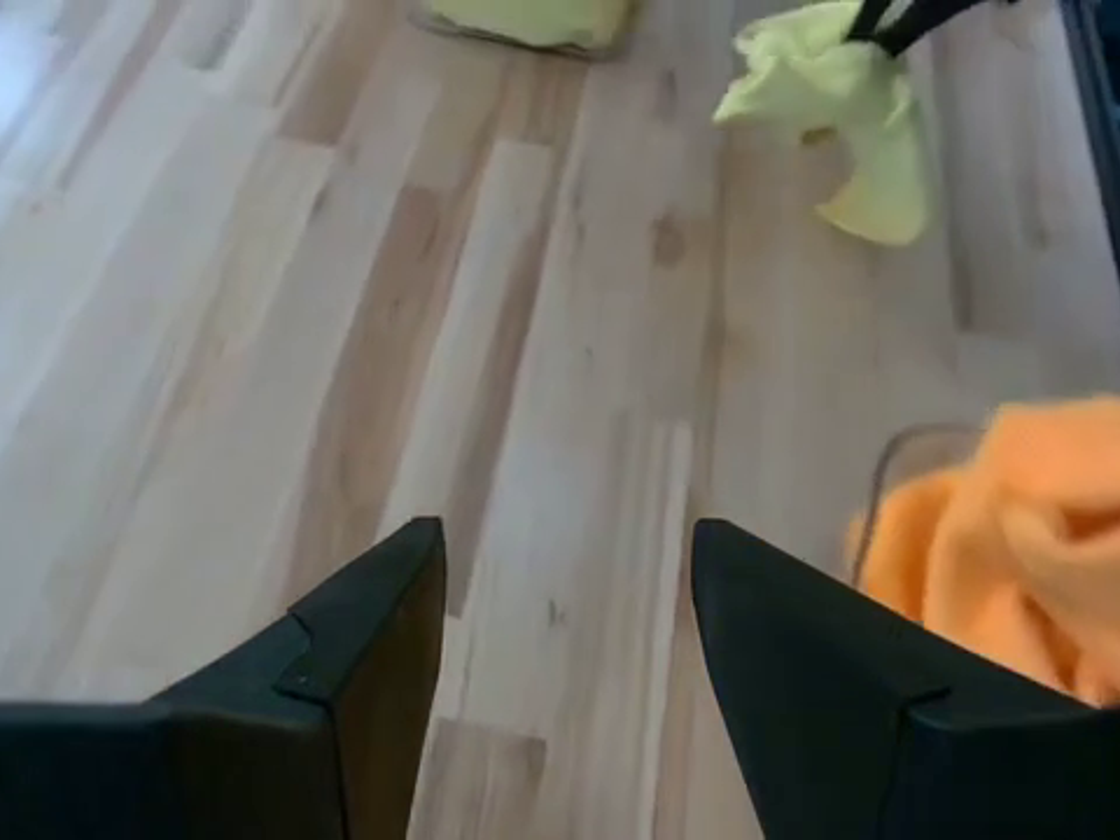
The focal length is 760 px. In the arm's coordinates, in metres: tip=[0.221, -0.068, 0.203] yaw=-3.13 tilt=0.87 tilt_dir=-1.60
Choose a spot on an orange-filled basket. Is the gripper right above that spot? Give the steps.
Orange-filled basket: at (885, 467)
Going straight down, the gripper lands at: (509, 749)
Error right in the image ≈ 0.180 m
Error up in the image ≈ 0.126 m
Image right, in the arm's axes = (cos(yaw), sin(yaw)) = (cos(-3.13), sin(-3.13)) = (-1.000, -0.012)
Image up, in the arm's axes = (-sin(yaw), cos(yaw)) = (0.012, -1.000)
Move = error right · image right + error up · image up = 0.180 · (-1.000, -0.012) + 0.126 · (0.012, -1.000) = (-0.178, -0.128) m
New position = tip + move = (0.221, -0.068) + (-0.178, -0.128) = (0.043, -0.196) m
Distance to move = √((-0.178)² + (-0.128)²) = 0.219 m
Lined up (within 0.02 m)? 0.219 ≥ 0.02, so no
